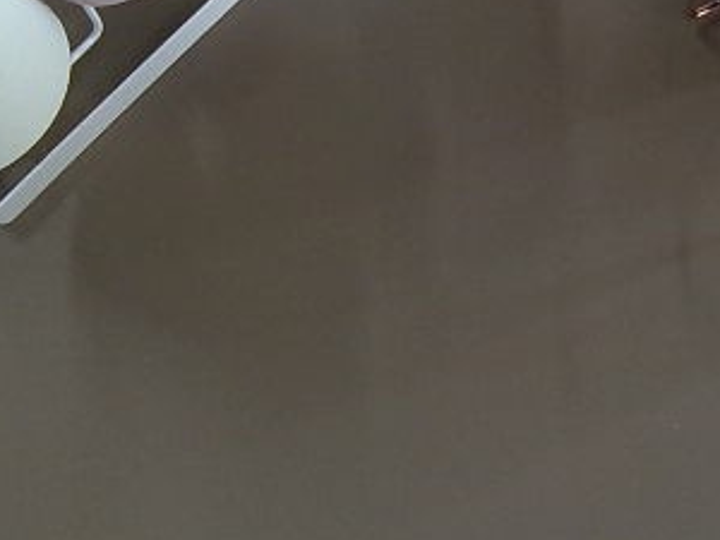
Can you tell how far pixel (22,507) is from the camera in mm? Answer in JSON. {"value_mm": 433}
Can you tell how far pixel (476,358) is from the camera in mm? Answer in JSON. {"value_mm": 417}
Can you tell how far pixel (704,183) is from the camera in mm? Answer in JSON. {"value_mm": 417}
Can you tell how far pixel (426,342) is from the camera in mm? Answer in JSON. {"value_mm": 422}
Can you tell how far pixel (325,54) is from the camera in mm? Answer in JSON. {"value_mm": 458}
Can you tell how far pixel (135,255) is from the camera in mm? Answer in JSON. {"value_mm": 450}
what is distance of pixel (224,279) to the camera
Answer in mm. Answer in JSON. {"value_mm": 441}
